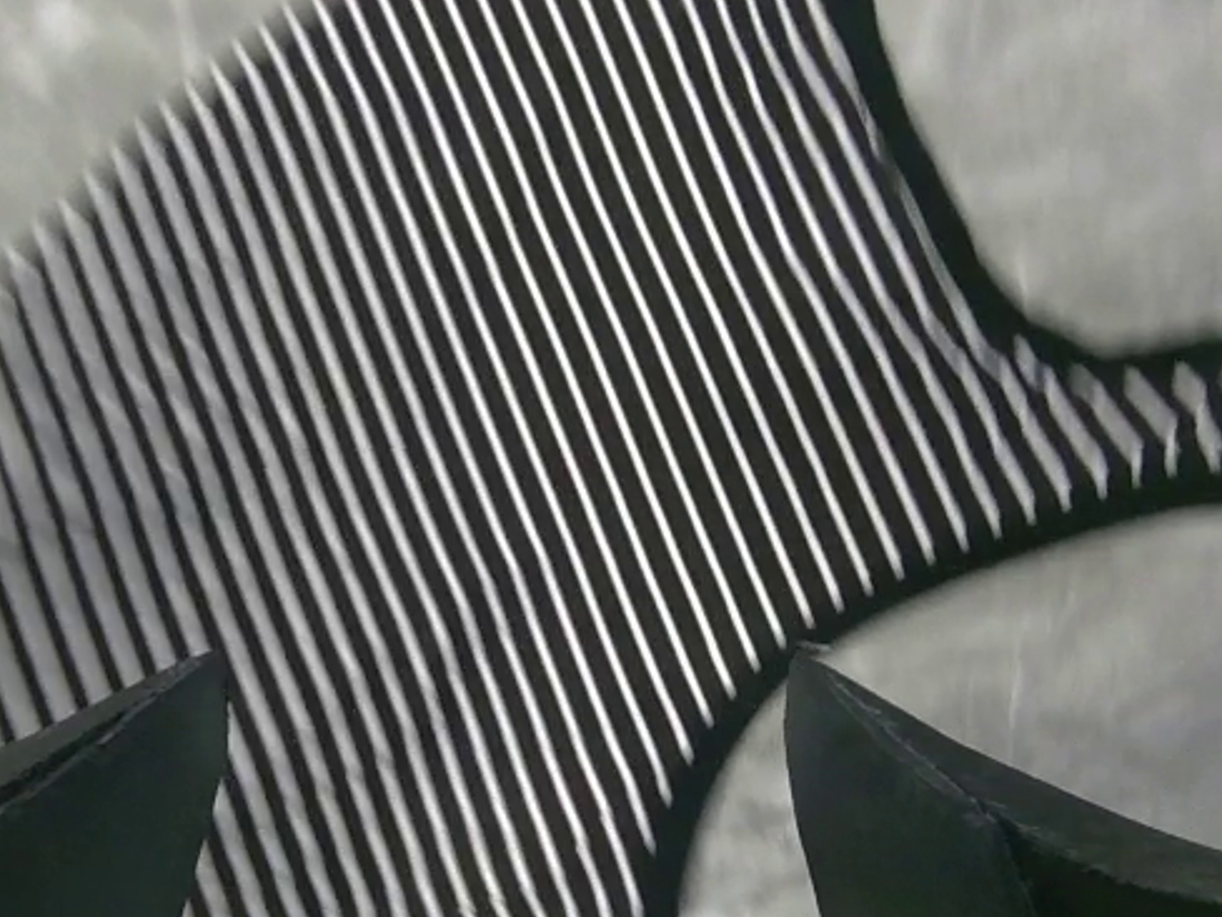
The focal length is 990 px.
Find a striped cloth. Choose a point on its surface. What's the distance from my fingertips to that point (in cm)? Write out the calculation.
Where the fingertips would meet: at (499, 686), depth: about 14.9 cm
Striped cloth: at (529, 349), depth: about 30.9 cm
Forward = object depth - fingertip depth = 30.9 - 14.9 = 16.0 cm
Right of the fingertips: about 0.4 cm
Down from the fingertips: about -8.6 cm
Distance = sqrt(forward^2 + right^2 + down^2) = sqrt(16.0^2 + 0.4^2 + (-8.6)^2) = 18.2 cm
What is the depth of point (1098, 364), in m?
0.274
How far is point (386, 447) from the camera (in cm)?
31.7
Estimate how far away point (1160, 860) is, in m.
0.074
